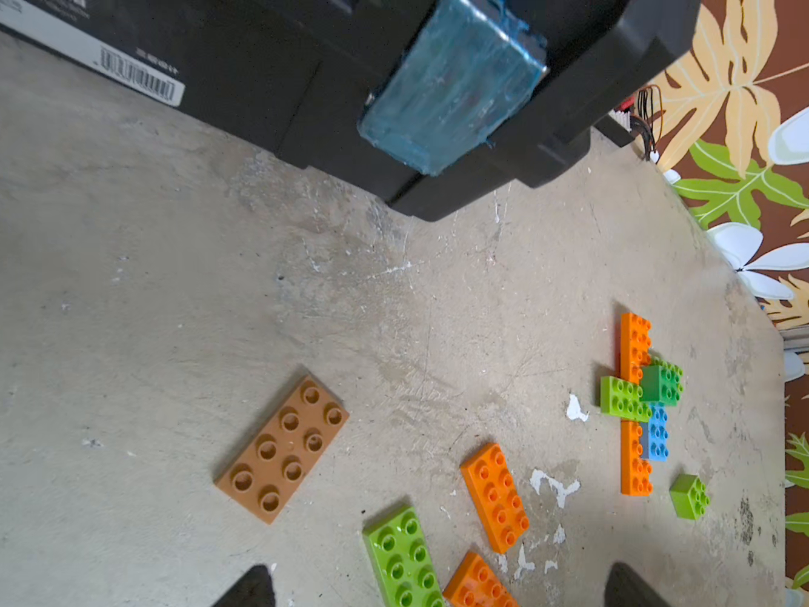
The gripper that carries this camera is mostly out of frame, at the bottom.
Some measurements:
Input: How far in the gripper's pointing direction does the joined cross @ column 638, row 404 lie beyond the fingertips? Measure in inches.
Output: About 10.0 in.
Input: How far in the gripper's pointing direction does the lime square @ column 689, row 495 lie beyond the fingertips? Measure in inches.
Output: About 10.0 in.
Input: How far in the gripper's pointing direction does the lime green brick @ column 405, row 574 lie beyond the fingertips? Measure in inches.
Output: About 3.6 in.
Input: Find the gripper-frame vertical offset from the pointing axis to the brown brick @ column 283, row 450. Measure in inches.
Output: Down by 1.6 in.
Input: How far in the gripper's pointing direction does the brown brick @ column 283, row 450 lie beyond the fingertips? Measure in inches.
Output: About 3.9 in.
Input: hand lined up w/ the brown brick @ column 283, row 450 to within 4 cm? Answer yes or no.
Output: No.
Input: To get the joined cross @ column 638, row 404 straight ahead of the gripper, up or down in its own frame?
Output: Down.
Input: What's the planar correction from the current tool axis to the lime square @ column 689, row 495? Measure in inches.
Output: Right by 10.1 in, down by 8.8 in.
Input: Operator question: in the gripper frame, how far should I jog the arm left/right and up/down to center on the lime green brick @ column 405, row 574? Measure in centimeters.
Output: Left by 2.2 cm, down by 11.9 cm.
